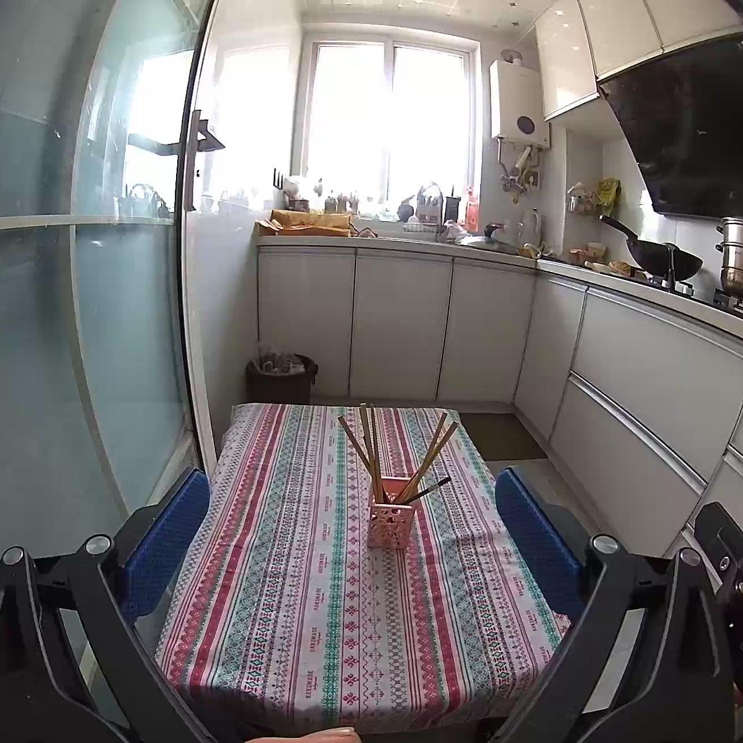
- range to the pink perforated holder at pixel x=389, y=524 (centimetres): 52
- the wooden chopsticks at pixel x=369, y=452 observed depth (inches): 22
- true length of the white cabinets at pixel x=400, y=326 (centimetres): 61
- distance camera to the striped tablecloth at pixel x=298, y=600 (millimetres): 423
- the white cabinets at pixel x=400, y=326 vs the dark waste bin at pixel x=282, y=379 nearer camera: dark waste bin
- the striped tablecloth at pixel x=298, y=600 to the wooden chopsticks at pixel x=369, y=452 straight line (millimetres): 259
